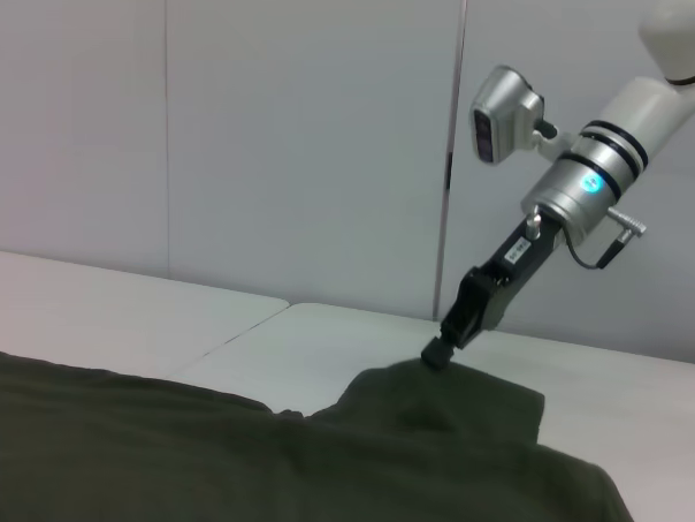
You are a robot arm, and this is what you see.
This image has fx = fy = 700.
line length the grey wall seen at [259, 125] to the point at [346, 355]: 33.0 centimetres
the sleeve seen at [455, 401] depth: 57.6 centimetres
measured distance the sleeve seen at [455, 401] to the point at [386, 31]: 43.1 centimetres
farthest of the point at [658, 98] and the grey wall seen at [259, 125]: The grey wall seen at [259, 125]
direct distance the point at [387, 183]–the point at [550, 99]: 20.0 centimetres
